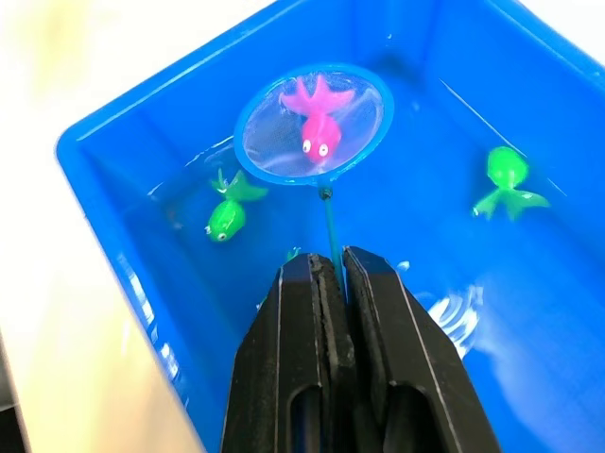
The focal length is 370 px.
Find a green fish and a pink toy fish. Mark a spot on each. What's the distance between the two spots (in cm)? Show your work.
Green fish: pixel (228, 219), depth ~ 19.6 cm
Pink toy fish: pixel (322, 134), depth ~ 15.5 cm
Difference across the image ~ 5.9 cm
Depth difference = 19.6 - 15.5 = 4.1 cm
Straight-line distance = sqrt(difference across the image**2 + depth difference**2) = sqrt(5.9**2 + 4.1**2) = 7.2 cm
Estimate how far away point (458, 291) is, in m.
0.175
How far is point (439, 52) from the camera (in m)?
0.197
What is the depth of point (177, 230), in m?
0.207
